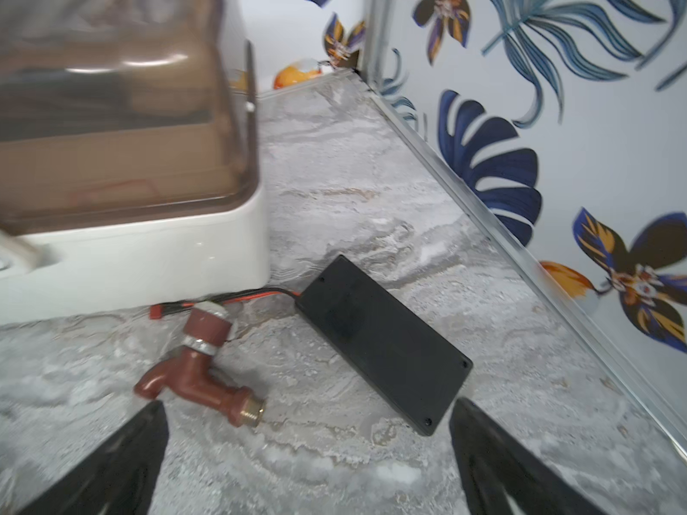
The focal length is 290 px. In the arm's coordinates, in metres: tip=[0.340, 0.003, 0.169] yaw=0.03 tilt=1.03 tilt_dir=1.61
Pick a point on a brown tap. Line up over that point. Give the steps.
Brown tap: at (197, 378)
Spot straight below the gripper: (314, 436)
Offset right in the picture: about -0.096 m
Offset up in the picture: about 0.036 m
Picture right, in the arm's axes = (cos(yaw), sin(yaw)) = (cos(0.03), sin(0.03)) = (1.000, 0.030)
Picture up, in the arm's axes = (-sin(yaw), cos(yaw)) = (-0.030, 1.000)
Move = offset right * picture right + offset up * picture up = -0.096 * (1.000, 0.030) + 0.036 * (-0.030, 1.000) = (-0.097, 0.033) m
New position = tip + move = (0.340, 0.003) + (-0.097, 0.033) = (0.243, 0.036) m
Length of the move = sqrt((-0.097)^2 + 0.033^2) = 0.102 m
Lined up before moving (within 0.02 m)? 0.102 >= 0.02, so no
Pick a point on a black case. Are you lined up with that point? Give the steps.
Black case: at (381, 338)
Spot straight below the gripper: (314, 436)
Offset right in the picture: about 0.058 m
Offset up in the picture: about 0.067 m
Picture right, in the arm's axes = (cos(yaw), sin(yaw)) = (cos(0.03), sin(0.03)) = (1.000, 0.030)
Picture up, in the arm's axes = (-sin(yaw), cos(yaw)) = (-0.030, 1.000)
Move = offset right * picture right + offset up * picture up = 0.058 * (1.000, 0.030) + 0.067 * (-0.030, 1.000) = (0.056, 0.069) m
New position = tip + move = (0.340, 0.003) + (0.056, 0.069) = (0.396, 0.072) m
Length of the move = sqrt(0.056^2 + 0.069^2) = 0.089 m
Lined up (within 0.02 m)? 0.089 >= 0.02, so no
